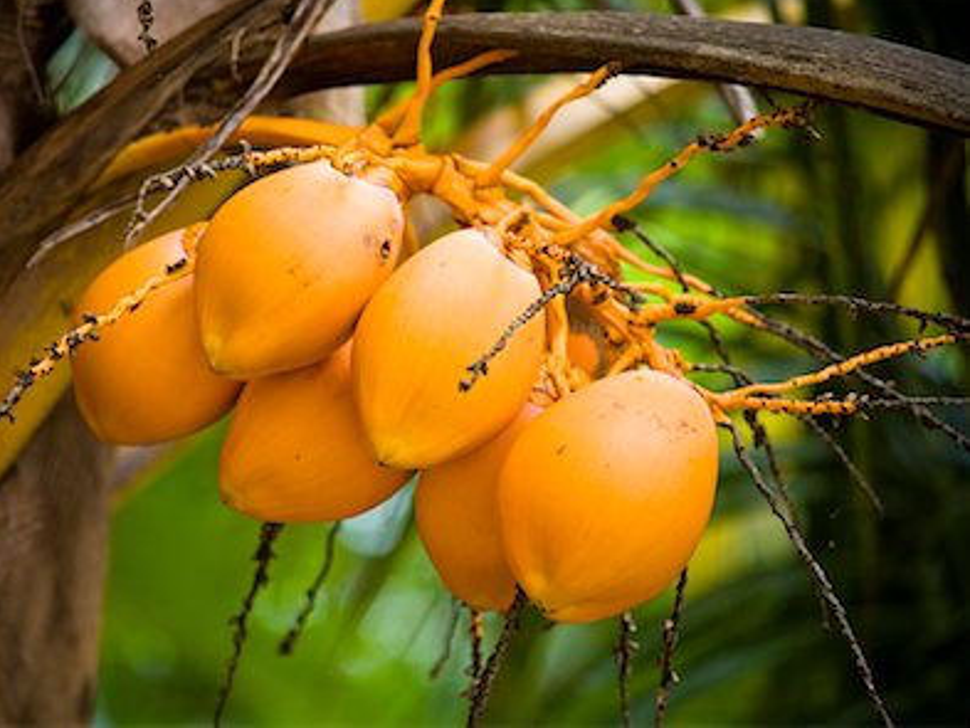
Test: the orange coconut seen at (608, 494) width greater than 0.9 ft?
no
the thin twig seen at (309, 595) vs the orange coconut seen at (608, 494), which is further away
Use a full sentence.
Between the thin twig seen at (309, 595) and the orange coconut seen at (608, 494), the one lying at greater depth is the thin twig.
